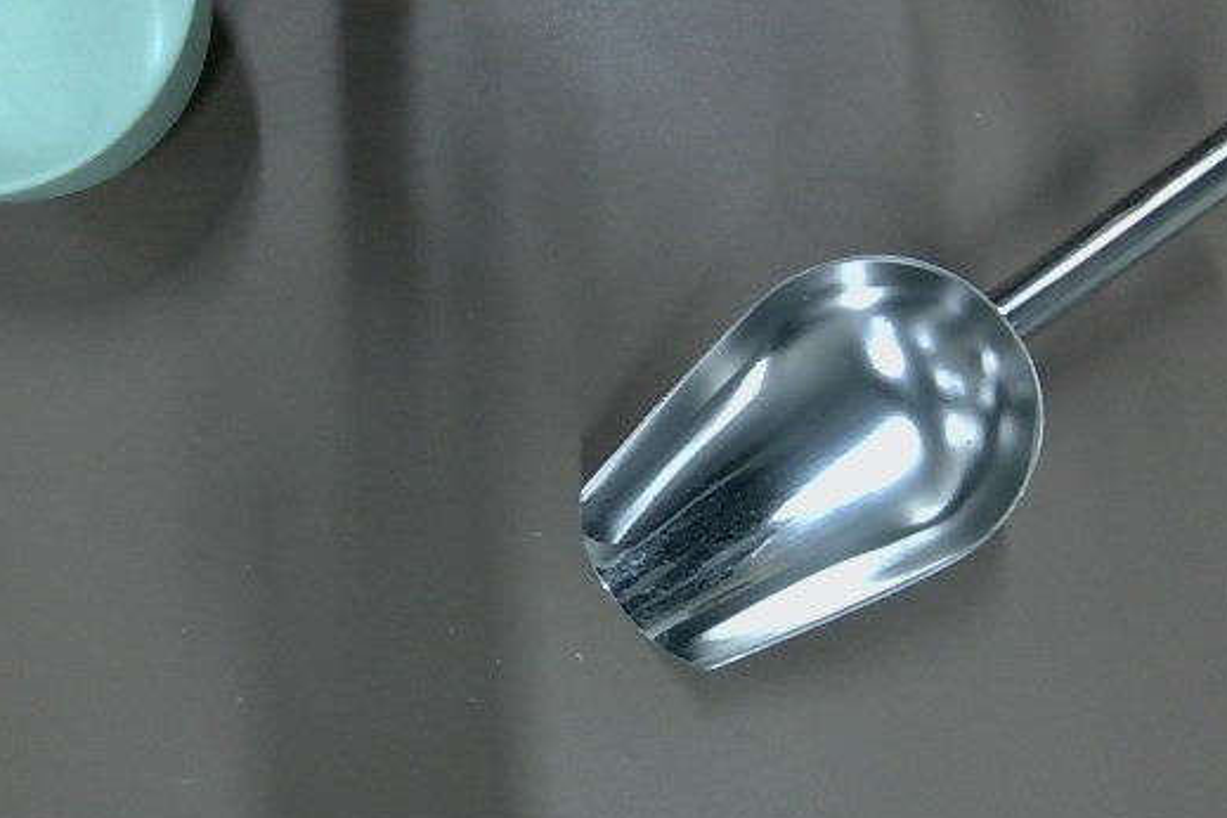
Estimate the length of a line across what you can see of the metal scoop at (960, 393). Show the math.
Real span ≈ 8.1 cm
Opposite edges: (895, 256), (1014, 506)
Span in pixels = sqrt((1014 - 895)^2 + (506 - 256)^2) = 277 px
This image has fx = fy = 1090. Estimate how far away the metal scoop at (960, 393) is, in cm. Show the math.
Distance from the camera = focal length * real span / span in pixels = 1090 * 8.1 / 277 = 31.9 cm
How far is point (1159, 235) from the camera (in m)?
0.313
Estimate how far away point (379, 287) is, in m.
0.370
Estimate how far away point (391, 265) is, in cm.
37.0
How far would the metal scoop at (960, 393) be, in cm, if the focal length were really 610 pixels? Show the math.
Distance from the camera = focal length * real span / span in pixels = 610 * 8.1 / 277 = 17.8 cm
